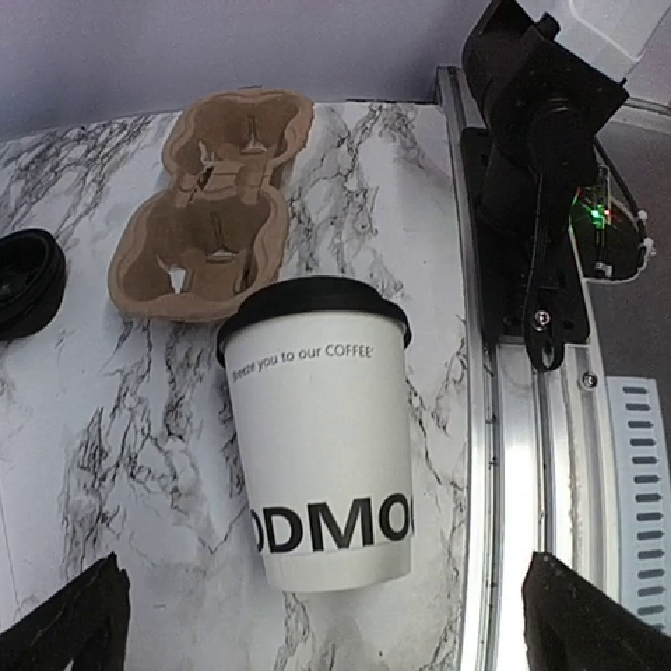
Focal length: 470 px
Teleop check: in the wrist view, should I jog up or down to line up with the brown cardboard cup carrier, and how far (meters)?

up: 0.020 metres

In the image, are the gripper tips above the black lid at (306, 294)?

no

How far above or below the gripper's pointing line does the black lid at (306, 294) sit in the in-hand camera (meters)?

up: 0.030 metres

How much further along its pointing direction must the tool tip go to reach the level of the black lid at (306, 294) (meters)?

0.109 metres

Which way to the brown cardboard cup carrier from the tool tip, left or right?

left

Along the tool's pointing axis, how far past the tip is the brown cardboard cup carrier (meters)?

0.245 metres

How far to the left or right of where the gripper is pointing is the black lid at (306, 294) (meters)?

left: 0.007 metres

